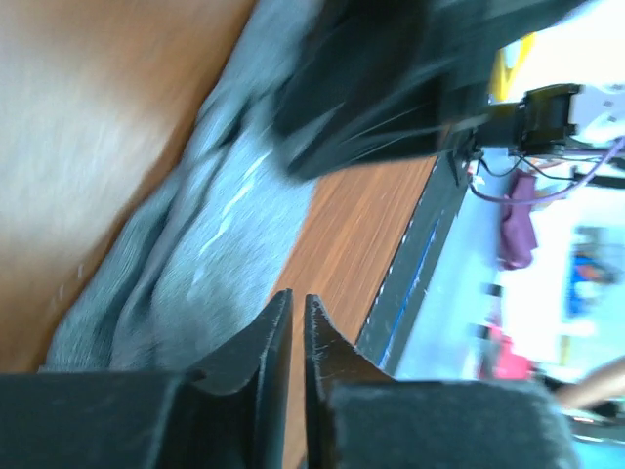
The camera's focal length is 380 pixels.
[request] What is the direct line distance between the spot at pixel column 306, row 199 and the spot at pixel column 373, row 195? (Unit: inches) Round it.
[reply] 6 in.
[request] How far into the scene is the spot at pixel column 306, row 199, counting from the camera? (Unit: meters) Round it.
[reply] 0.21 m.
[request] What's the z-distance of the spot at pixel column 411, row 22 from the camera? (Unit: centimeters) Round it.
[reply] 13 cm.
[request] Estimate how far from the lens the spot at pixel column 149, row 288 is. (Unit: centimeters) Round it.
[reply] 15 cm.
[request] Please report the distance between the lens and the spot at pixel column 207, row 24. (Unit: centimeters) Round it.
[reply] 17 cm.
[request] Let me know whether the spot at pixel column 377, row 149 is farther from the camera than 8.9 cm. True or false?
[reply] True.
